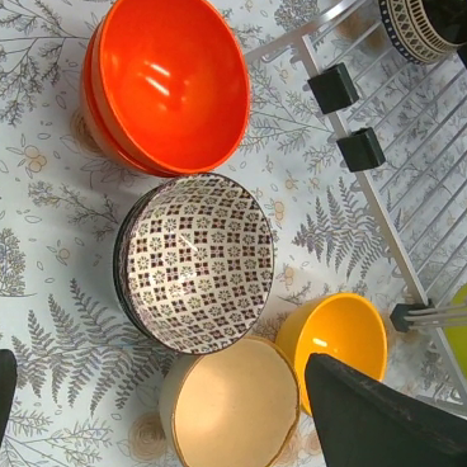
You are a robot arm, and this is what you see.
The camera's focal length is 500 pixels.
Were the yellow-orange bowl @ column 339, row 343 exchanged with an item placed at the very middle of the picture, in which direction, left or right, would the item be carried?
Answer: right
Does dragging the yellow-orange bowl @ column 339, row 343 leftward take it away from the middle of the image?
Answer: no
